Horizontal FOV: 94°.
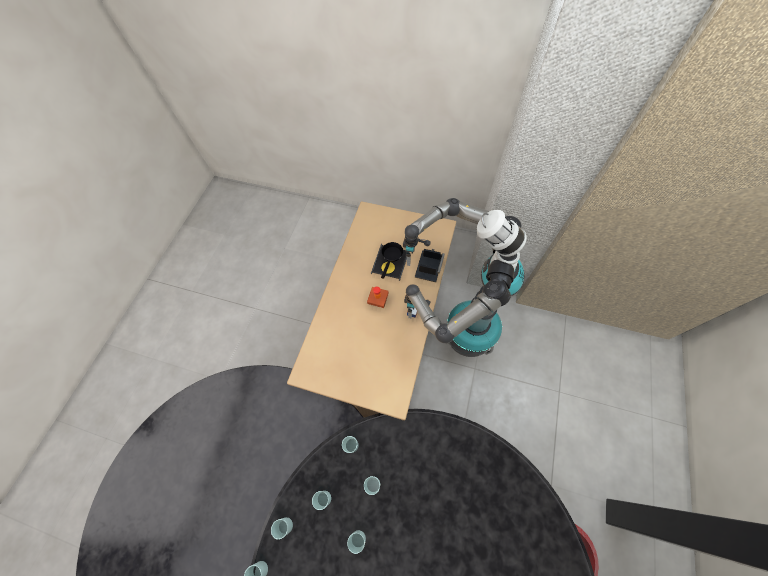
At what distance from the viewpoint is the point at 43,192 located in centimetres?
220.7

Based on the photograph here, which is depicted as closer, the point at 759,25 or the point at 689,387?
the point at 759,25

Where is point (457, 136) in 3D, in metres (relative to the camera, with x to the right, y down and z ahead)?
(0.486, -1.001, 2.373)

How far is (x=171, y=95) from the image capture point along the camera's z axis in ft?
9.208

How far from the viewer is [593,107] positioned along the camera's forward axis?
139.3cm

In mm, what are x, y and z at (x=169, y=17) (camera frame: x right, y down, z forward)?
(-1326, -1672, 2220)

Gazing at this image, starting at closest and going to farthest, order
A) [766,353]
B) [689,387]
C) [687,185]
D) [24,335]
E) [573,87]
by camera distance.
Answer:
[573,87], [687,185], [766,353], [24,335], [689,387]

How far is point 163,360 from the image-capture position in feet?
9.143

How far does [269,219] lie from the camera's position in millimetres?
3344

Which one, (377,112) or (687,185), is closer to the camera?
(687,185)

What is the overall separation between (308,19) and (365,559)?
2.711 meters

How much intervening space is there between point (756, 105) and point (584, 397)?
1.928 meters

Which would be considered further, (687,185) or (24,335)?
(24,335)

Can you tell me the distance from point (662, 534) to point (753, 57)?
194.9 centimetres

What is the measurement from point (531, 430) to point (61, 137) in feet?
11.691

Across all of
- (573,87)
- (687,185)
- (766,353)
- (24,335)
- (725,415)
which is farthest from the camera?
(24,335)

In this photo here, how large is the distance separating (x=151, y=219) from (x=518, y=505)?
330.4cm

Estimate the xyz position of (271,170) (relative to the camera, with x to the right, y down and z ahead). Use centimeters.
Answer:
(-102.6, -107.2, 327.6)

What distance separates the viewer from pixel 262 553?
5.167 feet

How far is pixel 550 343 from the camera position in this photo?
106.31 inches

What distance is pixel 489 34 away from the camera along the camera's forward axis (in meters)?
1.791

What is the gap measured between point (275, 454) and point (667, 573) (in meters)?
2.344

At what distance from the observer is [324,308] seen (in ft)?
6.694
